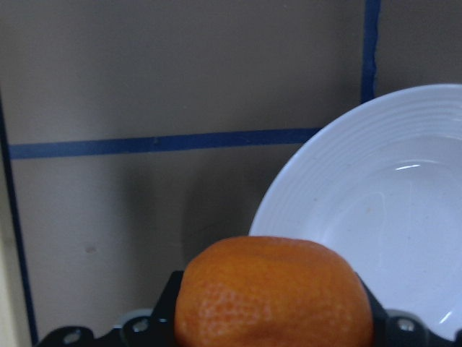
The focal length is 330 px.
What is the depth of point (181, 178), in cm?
21.9
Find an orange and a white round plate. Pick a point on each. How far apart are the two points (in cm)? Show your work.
Orange: pixel (254, 290), depth ≈ 11.4 cm
White round plate: pixel (371, 189), depth ≈ 21.9 cm
Difference in the image plane ≈ 8.8 cm
Depth difference = 21.9 - 11.4 = 10.5 cm
Straight-line distance = √(difference in the image plane² + depth difference²) = √(8.8² + 10.5²) = 13.7 cm
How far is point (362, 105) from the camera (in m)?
0.185
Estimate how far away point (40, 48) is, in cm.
19.8
